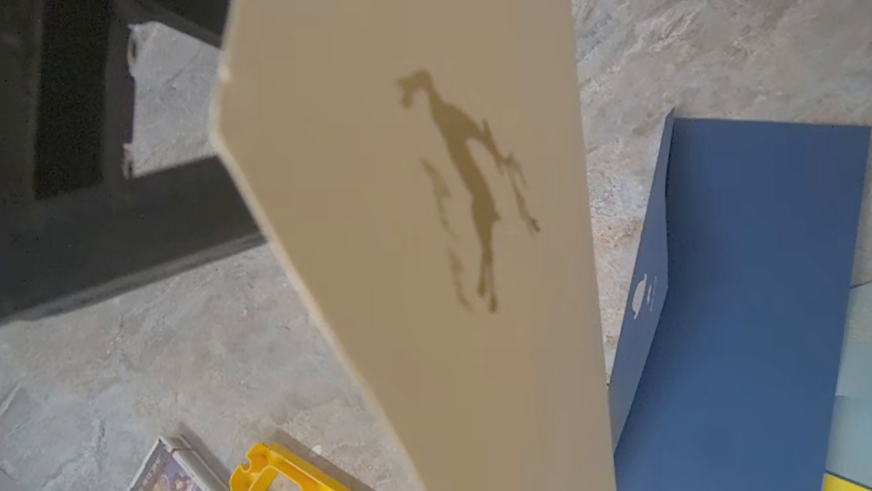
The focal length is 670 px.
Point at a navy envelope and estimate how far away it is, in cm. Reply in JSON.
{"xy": [746, 250], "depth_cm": 36.9}
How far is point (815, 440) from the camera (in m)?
0.33
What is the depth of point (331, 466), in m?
0.43
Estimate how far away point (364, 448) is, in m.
0.43
